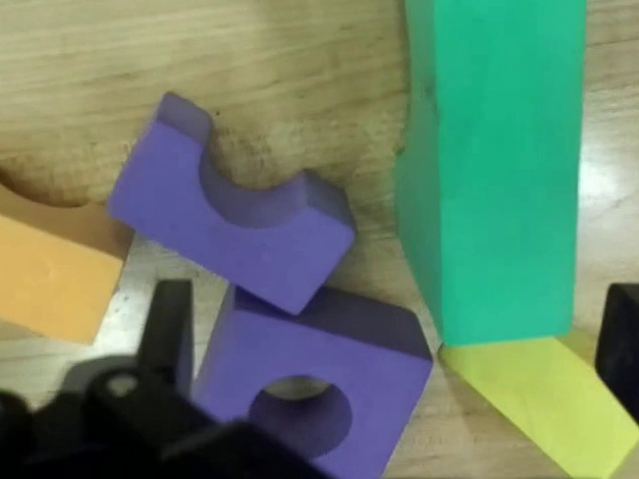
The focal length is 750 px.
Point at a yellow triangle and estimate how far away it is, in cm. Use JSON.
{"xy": [551, 410], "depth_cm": 27.6}
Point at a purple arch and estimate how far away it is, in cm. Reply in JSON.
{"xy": [240, 216], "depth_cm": 25.2}
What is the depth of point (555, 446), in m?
0.28
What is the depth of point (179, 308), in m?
0.14
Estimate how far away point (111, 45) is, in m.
0.26
